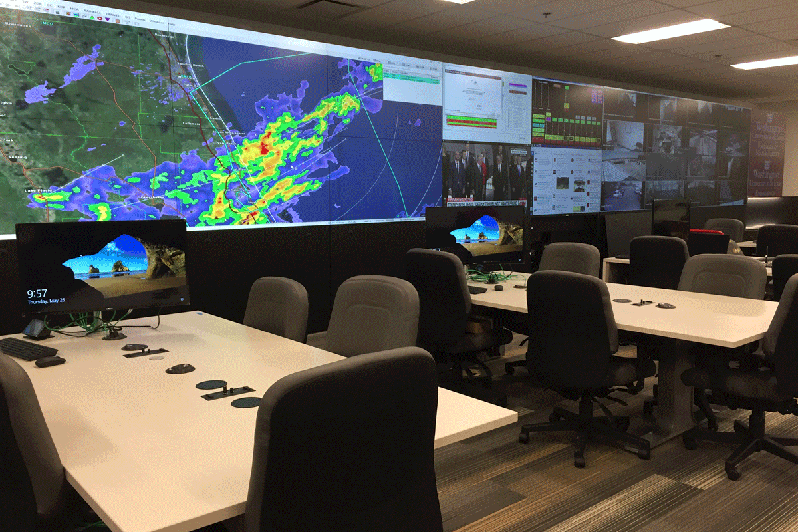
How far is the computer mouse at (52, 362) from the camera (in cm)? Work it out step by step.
Edges: (35, 365), (65, 360)
True span ≈ 11.7 cm
Span in the image = √((65 - 35)² + (365 - 360)²) = 30 px
Focal length ≈ 620 px
Depth = focal length × true span / span in the image = 620 × 11.7 / 30 = 241.8 cm
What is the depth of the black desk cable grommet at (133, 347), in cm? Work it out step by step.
Edges: (121, 347), (147, 347)
True span ≈ 10.9 cm
Span in the image = 147 - 121 = 26 px
Depth = focal length × true span / span in the image = 620 × 10.9 / 26 = 259.9 cm
